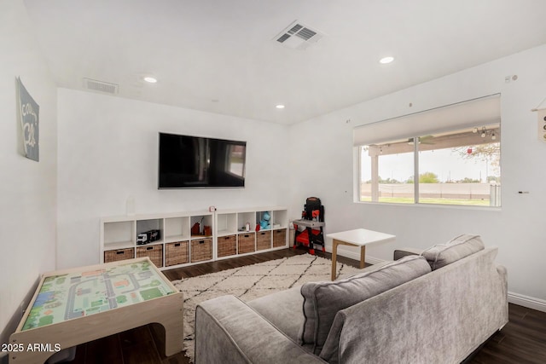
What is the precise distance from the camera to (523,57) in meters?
2.57

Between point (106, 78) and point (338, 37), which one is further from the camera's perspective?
point (106, 78)

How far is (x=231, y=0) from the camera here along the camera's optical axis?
5.96 ft

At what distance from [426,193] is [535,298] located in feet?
4.68

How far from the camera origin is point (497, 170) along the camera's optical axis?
285cm

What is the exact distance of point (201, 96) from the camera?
3.76 m

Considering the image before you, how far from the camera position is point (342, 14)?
1.96 metres

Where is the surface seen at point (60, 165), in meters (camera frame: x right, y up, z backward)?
(-2.71, 0.21, -3.37)

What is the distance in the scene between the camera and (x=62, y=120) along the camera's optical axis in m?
3.39

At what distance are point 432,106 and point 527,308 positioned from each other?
230cm

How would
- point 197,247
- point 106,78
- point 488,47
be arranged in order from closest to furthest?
point 488,47
point 106,78
point 197,247

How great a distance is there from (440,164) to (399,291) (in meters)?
2.76

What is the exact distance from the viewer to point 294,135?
5.40 metres

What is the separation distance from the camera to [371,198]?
4.11 metres

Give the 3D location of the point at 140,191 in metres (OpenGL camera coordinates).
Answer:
(-1.98, -0.14, -3.92)

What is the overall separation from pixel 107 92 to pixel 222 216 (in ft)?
8.29

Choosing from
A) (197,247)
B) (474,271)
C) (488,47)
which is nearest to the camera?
(474,271)

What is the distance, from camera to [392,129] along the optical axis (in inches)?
148

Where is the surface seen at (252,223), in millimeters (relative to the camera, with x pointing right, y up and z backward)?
(-366, -733, -4613)

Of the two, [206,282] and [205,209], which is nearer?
[206,282]

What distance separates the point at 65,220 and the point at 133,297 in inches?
88.1

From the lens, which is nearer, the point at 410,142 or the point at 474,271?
the point at 474,271

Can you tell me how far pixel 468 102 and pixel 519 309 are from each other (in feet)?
7.10
